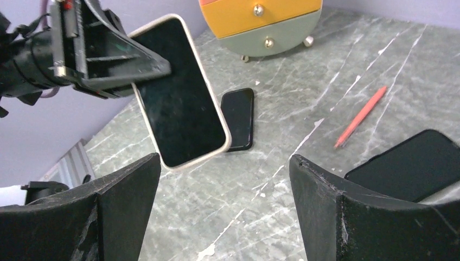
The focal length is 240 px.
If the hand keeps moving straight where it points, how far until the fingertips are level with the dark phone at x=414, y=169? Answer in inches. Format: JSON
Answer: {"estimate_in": 3.3}
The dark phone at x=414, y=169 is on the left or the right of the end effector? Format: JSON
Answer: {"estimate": "right"}
